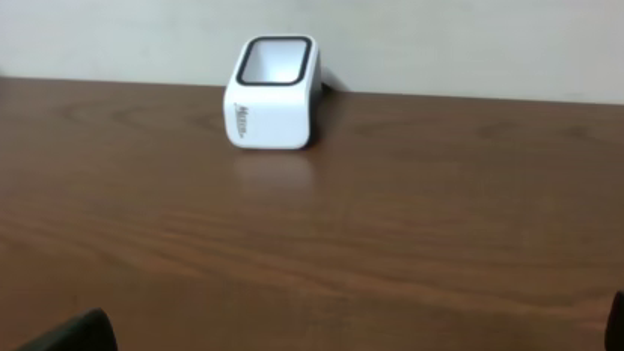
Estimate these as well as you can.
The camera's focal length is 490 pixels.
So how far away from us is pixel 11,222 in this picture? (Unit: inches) 17.4 inches
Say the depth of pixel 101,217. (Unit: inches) 17.2 inches
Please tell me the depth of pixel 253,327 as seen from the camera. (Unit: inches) 12.5 inches
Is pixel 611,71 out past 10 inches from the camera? yes
